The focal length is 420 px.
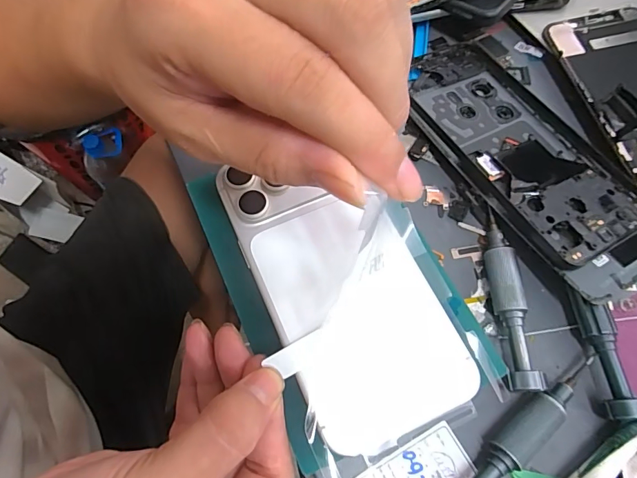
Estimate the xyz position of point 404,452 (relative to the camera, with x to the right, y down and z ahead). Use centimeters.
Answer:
(4.1, 10.3, 20.4)

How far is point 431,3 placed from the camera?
0.936 feet

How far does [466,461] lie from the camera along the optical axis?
203mm

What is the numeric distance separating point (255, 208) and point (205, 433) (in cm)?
11.1

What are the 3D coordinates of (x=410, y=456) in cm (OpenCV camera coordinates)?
(4.4, 10.4, 20.3)

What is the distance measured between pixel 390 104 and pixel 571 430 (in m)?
0.18

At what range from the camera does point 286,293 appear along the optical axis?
0.683 ft

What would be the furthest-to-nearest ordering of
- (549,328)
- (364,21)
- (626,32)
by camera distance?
1. (626,32)
2. (549,328)
3. (364,21)

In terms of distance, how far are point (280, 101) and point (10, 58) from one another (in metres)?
0.22

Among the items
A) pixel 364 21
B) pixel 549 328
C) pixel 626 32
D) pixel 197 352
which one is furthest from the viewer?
pixel 626 32

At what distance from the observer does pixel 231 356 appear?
7.79 inches

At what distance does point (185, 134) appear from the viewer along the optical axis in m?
0.15

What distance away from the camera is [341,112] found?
120 mm

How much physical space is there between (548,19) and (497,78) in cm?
6.4

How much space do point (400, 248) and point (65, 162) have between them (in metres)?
0.88

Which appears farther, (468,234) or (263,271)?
(468,234)

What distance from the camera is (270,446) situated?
0.18 m

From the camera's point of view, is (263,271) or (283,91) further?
(263,271)

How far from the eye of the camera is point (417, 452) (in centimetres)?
20.4

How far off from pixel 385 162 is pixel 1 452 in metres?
0.29

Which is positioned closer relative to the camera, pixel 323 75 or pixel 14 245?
pixel 323 75

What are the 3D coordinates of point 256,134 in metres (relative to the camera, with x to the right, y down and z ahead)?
(-0.021, -0.034, 0.138)

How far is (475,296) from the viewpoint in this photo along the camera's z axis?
235mm
